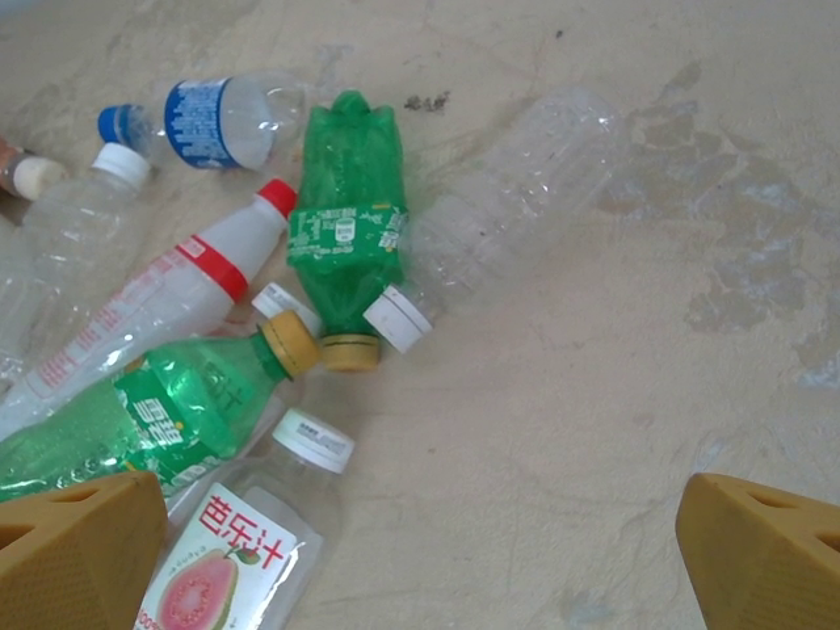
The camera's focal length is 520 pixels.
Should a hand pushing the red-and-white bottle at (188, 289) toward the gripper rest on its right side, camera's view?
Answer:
No.
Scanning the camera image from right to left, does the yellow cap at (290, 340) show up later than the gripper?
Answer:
Yes.
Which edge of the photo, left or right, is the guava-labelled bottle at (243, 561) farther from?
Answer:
Right.
